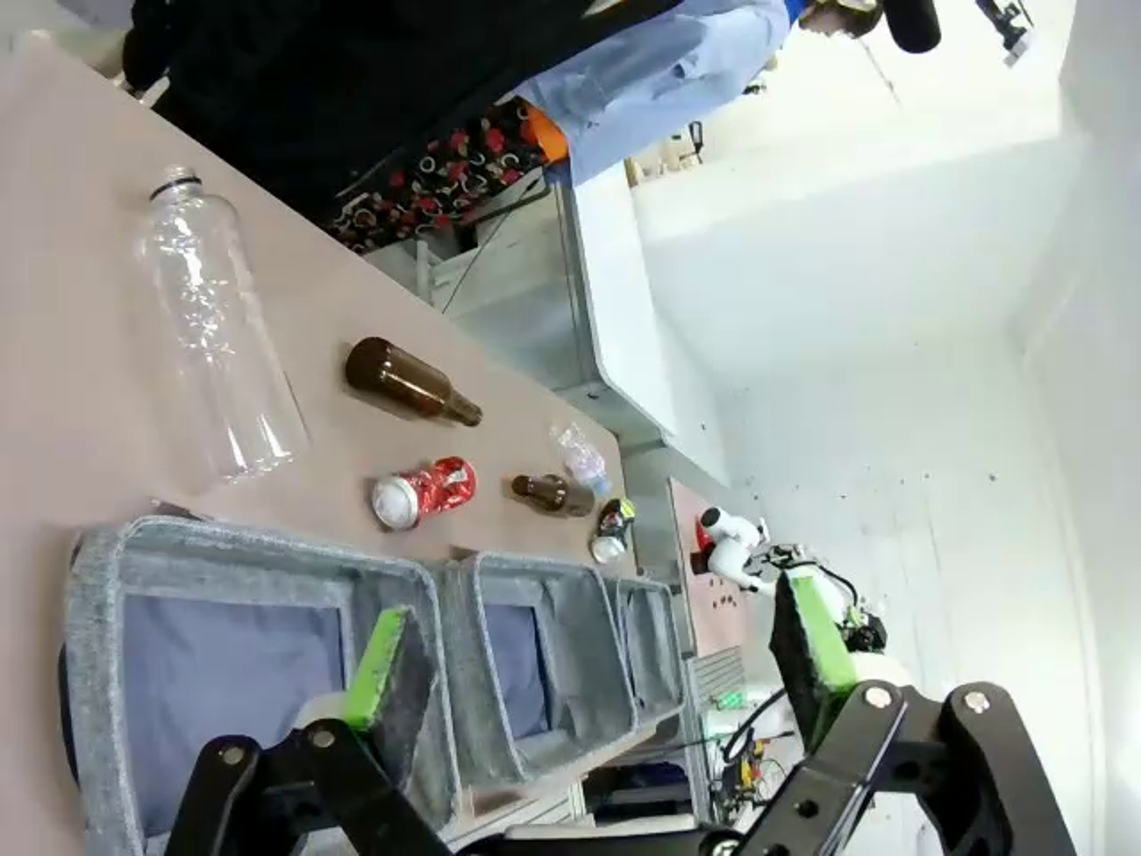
1. If objects in the photo were listed from top to bottom, which of the red can at (x=405, y=498) or the brown bottle at (x=378, y=366) would come later?
The red can.
2. To slide the brown bottle at (x=378, y=366) to the horizontal centre of the photo, which way should it move, right or left?
Right.
